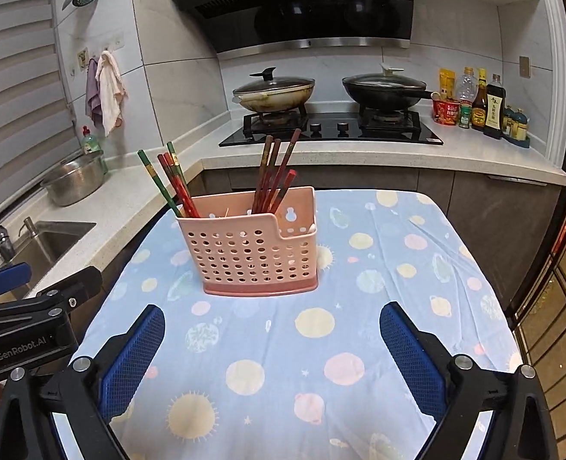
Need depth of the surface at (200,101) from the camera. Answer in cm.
102.2 cm

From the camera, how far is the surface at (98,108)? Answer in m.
0.717 m

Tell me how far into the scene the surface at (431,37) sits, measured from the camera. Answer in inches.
33.1 in

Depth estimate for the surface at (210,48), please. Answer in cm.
102.9 cm

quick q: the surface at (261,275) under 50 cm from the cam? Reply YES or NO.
YES

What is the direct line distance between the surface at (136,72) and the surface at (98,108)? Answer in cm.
20.2 cm

